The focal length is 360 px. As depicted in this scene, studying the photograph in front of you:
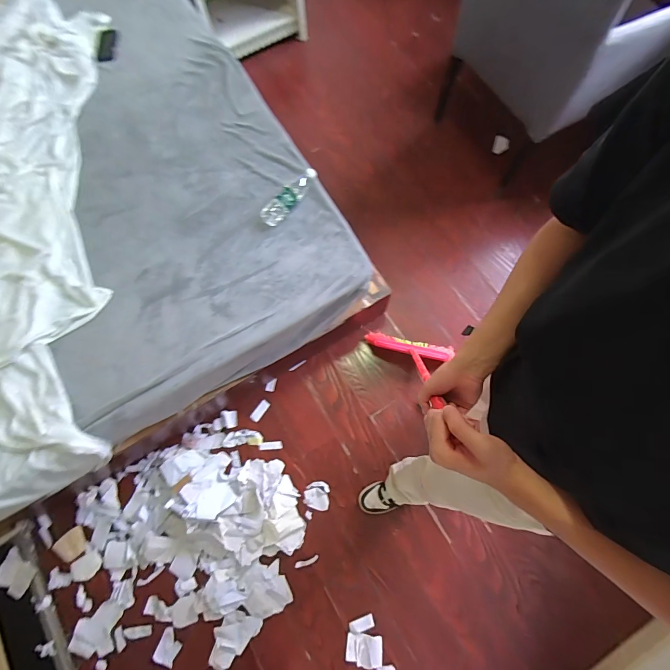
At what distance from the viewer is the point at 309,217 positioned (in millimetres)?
1164

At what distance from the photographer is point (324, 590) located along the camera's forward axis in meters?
1.226

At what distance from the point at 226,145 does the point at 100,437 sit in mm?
1036

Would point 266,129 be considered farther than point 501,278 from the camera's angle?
No

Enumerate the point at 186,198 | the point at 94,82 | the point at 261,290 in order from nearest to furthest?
the point at 261,290 < the point at 186,198 < the point at 94,82

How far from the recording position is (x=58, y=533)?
4.293 ft

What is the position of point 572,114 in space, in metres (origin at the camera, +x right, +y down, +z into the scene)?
(0.818, -0.757, 1.230)

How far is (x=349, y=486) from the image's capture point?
1321mm

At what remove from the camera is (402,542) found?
1.275 meters

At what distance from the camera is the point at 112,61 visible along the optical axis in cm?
138.6

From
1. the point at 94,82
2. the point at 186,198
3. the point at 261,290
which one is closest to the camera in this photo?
the point at 261,290

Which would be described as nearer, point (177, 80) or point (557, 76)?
point (557, 76)

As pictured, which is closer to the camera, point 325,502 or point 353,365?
point 325,502

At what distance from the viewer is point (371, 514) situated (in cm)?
127.6

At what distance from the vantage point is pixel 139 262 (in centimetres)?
114.4

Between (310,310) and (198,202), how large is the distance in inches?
21.77

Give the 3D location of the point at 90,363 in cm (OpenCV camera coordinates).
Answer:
(-71.3, 8.4, 104.2)

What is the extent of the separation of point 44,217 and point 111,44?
79.3cm

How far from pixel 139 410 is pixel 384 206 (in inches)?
49.79

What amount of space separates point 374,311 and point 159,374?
825mm

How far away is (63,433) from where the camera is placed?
3.196 feet

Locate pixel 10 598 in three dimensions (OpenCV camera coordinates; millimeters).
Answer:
(-1137, 926, 1254)

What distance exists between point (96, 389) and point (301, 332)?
1.982ft
